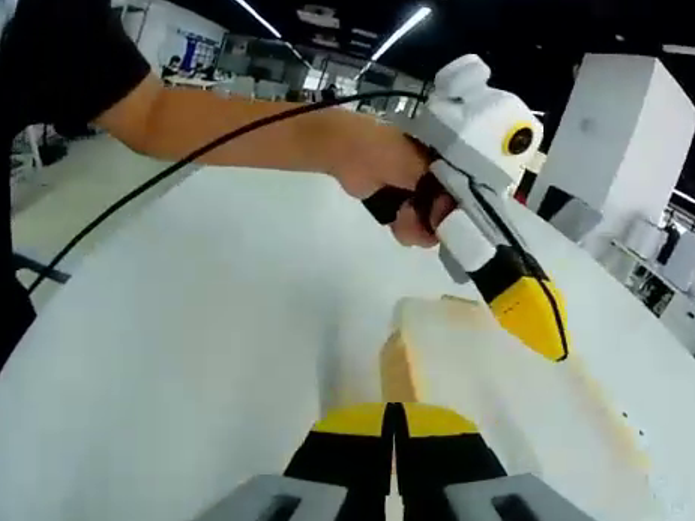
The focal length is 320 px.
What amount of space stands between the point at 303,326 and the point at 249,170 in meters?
0.442

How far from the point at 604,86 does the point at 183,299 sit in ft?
12.093

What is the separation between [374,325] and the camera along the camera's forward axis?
0.297 meters

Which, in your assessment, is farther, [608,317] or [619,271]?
[619,271]

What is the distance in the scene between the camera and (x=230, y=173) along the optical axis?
1.839 feet

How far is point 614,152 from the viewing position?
6.336ft

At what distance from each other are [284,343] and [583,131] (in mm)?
3469

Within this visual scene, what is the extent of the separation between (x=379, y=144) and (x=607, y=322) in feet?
1.865

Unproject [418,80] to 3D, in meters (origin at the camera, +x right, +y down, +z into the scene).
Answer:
(1.378, -3.845, 5.840)

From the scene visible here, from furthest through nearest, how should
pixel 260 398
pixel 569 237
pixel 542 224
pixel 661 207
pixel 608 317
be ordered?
1. pixel 661 207
2. pixel 569 237
3. pixel 542 224
4. pixel 608 317
5. pixel 260 398

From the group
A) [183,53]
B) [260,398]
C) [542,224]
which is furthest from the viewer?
[183,53]

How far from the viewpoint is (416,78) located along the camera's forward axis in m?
5.860

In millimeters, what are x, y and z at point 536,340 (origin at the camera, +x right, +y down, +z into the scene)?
(97, 42, 140)

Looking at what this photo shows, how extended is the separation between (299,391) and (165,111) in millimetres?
268

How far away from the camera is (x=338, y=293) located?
0.328 metres

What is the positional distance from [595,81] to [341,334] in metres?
3.727

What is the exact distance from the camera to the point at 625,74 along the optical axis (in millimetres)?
1739

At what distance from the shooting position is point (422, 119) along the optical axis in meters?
0.197

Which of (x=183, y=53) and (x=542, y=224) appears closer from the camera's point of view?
(x=542, y=224)

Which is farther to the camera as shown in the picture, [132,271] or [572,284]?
[572,284]

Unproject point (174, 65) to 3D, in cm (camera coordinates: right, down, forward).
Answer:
(-312.6, -331.8, 412.2)

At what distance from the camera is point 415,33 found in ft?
14.277

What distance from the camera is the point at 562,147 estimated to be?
8.666 feet
